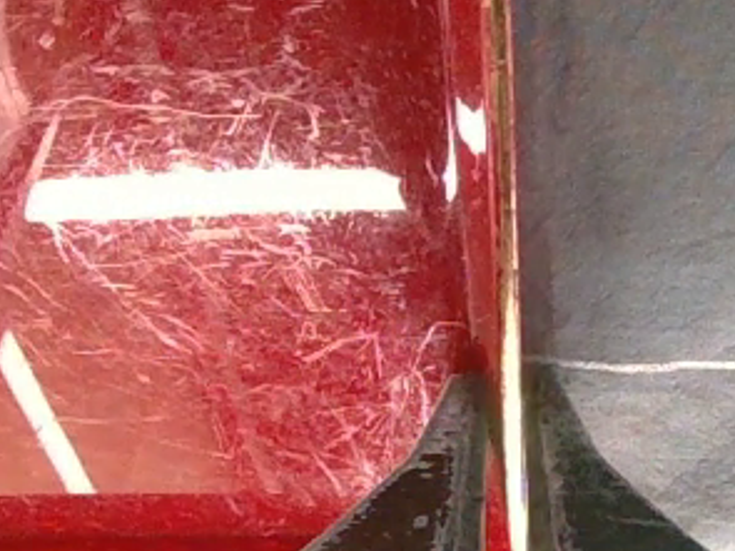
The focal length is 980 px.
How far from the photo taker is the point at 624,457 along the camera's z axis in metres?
0.15

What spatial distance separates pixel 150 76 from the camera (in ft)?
0.40

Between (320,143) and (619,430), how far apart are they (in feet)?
0.22

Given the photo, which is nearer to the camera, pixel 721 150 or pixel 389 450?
pixel 721 150

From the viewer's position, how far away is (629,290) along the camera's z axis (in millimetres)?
131

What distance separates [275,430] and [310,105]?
60mm

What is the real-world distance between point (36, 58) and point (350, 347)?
57mm

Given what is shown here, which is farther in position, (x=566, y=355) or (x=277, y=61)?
(x=566, y=355)

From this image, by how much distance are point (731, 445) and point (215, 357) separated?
3.19 inches

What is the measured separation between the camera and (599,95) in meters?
0.11

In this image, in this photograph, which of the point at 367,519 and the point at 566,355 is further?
the point at 566,355

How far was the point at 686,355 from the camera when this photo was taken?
5.42 inches

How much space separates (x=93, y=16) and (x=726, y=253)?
0.08m

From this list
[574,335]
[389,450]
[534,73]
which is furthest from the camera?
[389,450]

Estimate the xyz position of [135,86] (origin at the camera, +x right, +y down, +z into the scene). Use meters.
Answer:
(-0.028, -0.023, 0.123)

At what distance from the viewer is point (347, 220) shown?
0.13 m

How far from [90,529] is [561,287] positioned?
0.326 feet

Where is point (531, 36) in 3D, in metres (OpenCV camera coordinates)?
(0.019, -0.027, 0.110)

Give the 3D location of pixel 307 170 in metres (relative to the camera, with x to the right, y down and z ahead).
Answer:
(-0.007, -0.013, 0.127)

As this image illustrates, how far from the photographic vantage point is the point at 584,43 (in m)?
0.11

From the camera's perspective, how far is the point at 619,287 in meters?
0.13

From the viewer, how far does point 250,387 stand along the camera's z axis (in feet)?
0.51

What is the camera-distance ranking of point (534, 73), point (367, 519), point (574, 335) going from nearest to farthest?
point (367, 519)
point (534, 73)
point (574, 335)
